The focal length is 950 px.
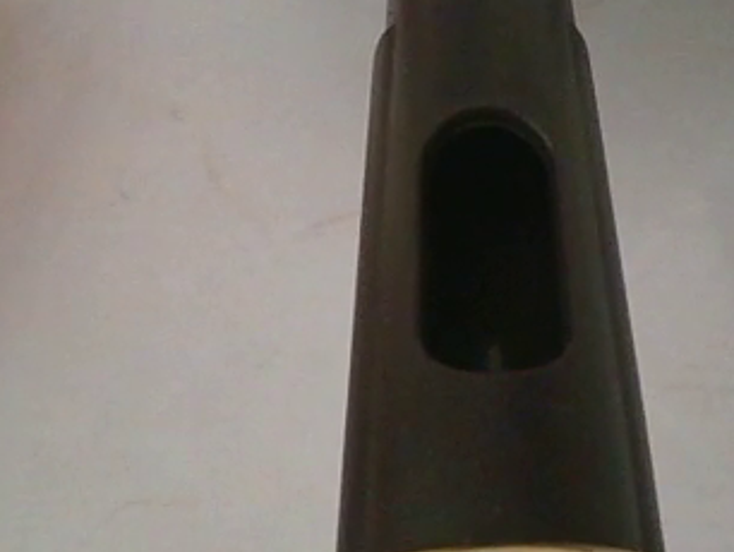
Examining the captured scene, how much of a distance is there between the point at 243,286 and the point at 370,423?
0.596ft

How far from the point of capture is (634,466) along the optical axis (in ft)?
0.23

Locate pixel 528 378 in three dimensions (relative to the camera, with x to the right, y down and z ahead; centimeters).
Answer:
(1.2, 0.8, 6.9)

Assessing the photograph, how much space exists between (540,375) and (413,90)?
0.03 meters

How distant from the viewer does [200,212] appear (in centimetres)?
26.5

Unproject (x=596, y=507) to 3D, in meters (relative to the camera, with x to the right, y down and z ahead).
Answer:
(0.016, 0.016, 0.064)

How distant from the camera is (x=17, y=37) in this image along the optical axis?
0.32 meters

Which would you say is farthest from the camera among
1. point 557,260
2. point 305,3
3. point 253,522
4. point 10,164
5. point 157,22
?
point 10,164

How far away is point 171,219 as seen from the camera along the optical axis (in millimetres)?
271

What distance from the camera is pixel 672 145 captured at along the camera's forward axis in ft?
0.63

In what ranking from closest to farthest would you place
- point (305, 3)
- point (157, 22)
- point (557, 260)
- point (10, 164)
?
point (557, 260)
point (305, 3)
point (157, 22)
point (10, 164)

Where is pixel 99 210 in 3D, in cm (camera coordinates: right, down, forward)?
(-7.6, -1.9, 28.7)

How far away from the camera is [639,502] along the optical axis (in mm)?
67

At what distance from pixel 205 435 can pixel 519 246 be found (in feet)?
0.60

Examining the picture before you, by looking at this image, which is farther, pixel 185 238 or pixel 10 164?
pixel 10 164

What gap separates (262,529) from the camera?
0.765 feet

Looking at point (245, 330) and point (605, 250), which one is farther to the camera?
point (245, 330)

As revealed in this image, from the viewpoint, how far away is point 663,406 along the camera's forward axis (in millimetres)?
183

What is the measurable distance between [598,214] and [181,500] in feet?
0.63

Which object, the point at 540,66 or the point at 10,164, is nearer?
the point at 540,66

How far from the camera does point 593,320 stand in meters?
0.07

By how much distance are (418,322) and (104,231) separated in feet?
0.74

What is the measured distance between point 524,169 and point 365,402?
0.083 ft
